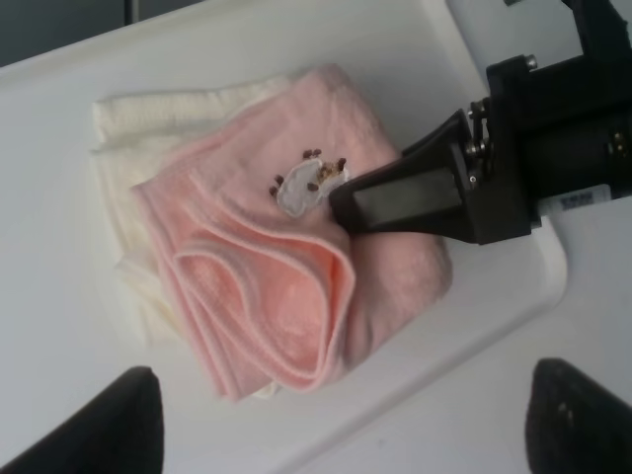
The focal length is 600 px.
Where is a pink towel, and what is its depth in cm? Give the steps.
Pixel: (286, 301)
Edges: (223, 129), (361, 361)
Size in pixels = sqrt((361 - 223)^2 + (361 - 129)^2) = 270 px
Actual size ≈ 12.6 cm
Distance = focal length * actual size / size in pixels = 600 * 12.6 / 270 = 28.0 cm
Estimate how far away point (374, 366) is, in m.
0.363
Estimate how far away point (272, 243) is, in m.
0.272
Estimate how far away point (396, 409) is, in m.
0.364
